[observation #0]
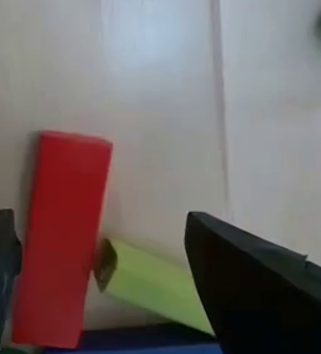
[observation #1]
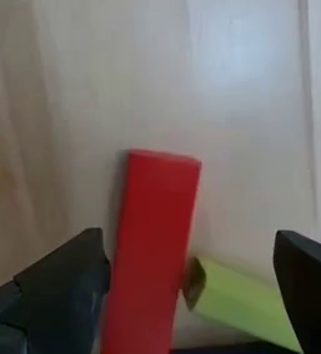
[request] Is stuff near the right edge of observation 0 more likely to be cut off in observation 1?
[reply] yes
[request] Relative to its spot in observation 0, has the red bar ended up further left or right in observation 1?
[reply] right
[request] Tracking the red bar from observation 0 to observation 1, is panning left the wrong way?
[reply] yes
